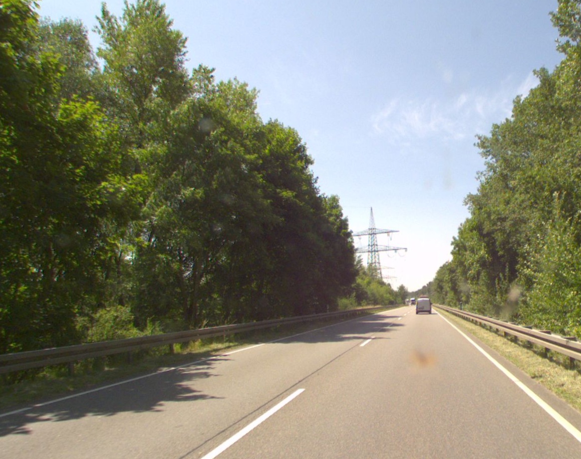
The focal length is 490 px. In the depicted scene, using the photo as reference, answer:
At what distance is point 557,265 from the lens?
14.5 meters

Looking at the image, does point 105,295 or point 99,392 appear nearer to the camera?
point 99,392

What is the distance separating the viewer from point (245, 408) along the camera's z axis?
23.5 ft

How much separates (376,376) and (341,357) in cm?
370

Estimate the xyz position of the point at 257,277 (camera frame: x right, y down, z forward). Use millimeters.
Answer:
(-1607, 2682, 28260)

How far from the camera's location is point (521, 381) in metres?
7.87

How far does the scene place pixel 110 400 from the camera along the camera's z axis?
28.2ft

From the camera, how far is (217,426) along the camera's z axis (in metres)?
6.19

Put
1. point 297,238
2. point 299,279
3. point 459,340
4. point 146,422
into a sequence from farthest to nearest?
point 299,279, point 297,238, point 459,340, point 146,422

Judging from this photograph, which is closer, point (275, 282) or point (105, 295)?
point (105, 295)

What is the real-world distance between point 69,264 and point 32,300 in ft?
4.11

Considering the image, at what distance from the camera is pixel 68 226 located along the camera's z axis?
15.5m

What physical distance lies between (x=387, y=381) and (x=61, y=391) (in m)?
5.84

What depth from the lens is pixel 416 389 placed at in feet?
25.7

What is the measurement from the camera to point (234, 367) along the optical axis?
39.3 feet

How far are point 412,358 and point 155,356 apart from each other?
27.3 feet

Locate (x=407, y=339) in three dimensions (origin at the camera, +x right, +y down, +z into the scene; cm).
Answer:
(451, 415, 1804)

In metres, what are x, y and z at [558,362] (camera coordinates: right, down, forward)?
(5.57, 2.70, 8.97)

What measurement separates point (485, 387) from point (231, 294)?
62.8 ft

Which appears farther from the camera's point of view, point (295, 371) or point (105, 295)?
point (105, 295)

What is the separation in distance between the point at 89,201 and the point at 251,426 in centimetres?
942

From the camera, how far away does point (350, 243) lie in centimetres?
4943

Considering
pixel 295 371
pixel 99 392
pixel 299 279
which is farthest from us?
pixel 299 279
